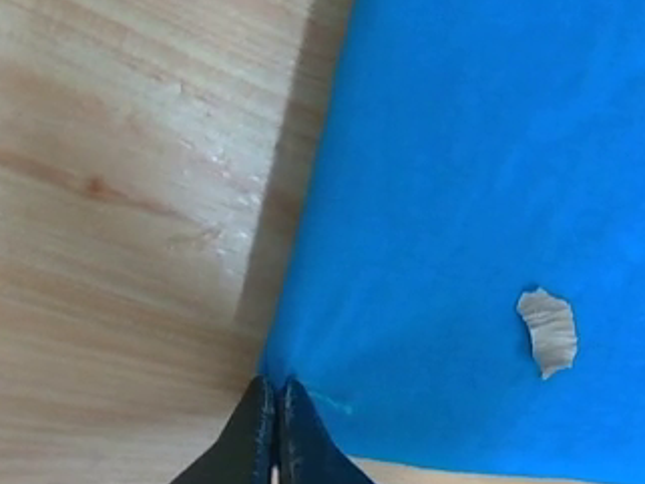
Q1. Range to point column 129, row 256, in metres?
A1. 0.131 metres

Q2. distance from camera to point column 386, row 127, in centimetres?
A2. 13.4 centimetres

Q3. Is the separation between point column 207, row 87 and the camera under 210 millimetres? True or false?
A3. True

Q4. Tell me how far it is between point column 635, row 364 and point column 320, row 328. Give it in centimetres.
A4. 6.9 centimetres

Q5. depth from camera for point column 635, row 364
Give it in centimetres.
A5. 16.3 centimetres

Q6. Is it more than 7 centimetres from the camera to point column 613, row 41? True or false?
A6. True

